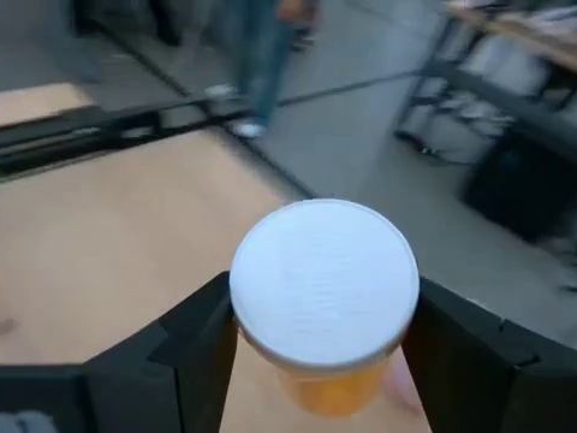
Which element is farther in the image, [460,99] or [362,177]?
[460,99]

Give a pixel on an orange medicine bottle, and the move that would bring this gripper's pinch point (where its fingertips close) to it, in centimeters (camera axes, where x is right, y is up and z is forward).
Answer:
(325,315), offset (0.1, -0.3, -2.3)

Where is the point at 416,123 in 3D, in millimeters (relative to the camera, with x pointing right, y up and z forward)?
(910, 664, 2808)

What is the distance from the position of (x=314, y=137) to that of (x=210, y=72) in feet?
2.952

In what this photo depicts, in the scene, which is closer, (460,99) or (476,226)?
(476,226)

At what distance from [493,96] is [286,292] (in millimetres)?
2487

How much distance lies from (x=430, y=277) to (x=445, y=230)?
375mm

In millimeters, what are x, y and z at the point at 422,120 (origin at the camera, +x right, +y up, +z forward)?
(972, 694, 2862)

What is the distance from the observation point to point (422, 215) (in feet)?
6.795

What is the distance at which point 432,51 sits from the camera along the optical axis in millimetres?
2409

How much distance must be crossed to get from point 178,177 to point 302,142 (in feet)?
6.813

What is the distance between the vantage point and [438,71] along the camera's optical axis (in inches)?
95.24

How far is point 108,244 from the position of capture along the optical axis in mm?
233

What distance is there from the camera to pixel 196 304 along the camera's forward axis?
0.081 meters

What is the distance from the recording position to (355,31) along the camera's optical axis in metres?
4.157

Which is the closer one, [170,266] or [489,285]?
[170,266]

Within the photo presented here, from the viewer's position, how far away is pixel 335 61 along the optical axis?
3404 millimetres

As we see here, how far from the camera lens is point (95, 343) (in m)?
0.190
